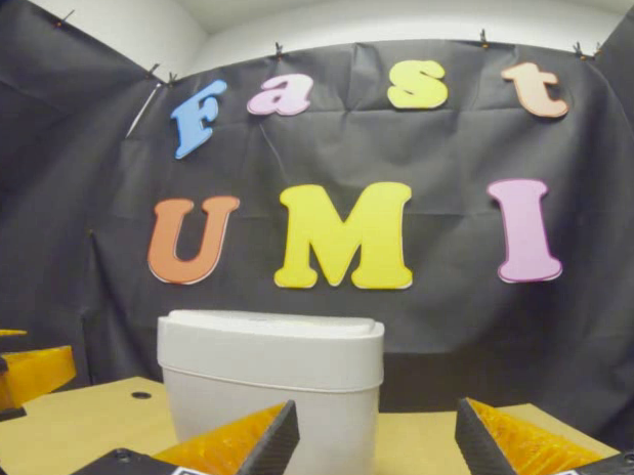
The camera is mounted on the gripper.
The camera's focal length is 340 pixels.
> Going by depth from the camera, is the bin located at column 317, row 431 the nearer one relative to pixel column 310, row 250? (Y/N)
Y
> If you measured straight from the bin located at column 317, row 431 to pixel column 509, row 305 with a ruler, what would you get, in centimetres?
about 63.0 centimetres
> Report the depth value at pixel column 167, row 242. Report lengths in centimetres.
about 96.0 centimetres
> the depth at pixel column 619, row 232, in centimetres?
about 56.7 centimetres
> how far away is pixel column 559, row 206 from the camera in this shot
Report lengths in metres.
about 0.650 metres
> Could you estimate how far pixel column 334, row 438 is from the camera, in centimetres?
about 19.8 centimetres
